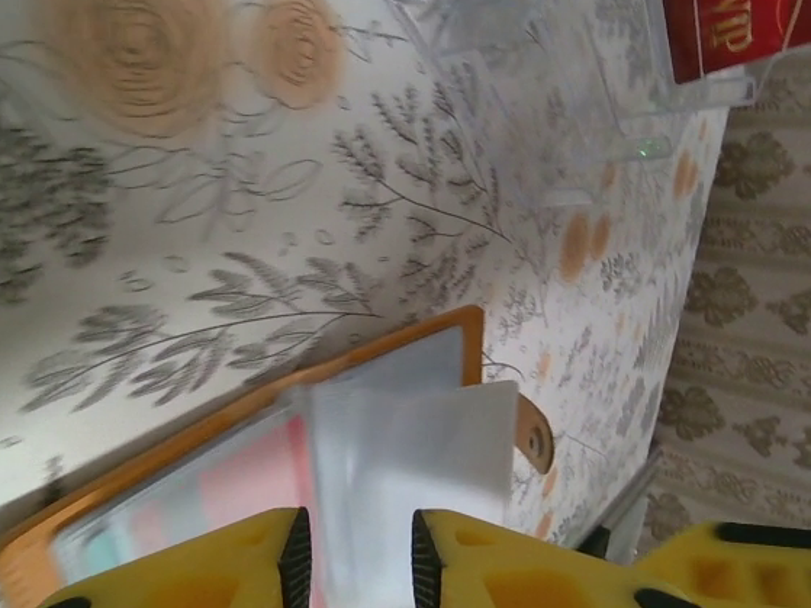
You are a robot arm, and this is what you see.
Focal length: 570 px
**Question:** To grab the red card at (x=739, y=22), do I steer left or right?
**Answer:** It's right for the red card at (x=739, y=22).

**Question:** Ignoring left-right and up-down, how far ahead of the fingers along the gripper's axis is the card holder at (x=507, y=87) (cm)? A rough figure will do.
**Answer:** 17 cm from the fingertips.

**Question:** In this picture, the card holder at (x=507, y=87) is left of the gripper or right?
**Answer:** Right.

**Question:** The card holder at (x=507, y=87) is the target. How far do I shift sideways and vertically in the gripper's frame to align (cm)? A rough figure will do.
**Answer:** The gripper should go 6 cm right and 6 cm up.

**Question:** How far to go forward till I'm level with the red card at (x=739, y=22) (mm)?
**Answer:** The red card at (x=739, y=22): 149 mm.

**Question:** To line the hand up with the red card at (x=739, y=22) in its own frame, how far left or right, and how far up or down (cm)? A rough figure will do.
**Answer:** In gripper coordinates, pointing the fingers straight at the red card at (x=739, y=22) calls for a shift of 13 cm right and 8 cm up.

